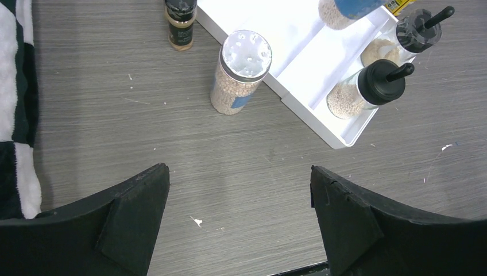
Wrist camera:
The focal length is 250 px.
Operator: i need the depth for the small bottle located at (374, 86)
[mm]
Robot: 341 mm
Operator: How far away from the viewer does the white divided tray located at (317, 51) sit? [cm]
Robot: 45.7 cm
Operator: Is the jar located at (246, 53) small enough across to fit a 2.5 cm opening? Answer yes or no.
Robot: no
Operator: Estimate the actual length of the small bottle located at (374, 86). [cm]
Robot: 14.7 cm
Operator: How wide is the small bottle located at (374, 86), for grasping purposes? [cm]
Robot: 5.8 cm
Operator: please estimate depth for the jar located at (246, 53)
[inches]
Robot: 10.5 in
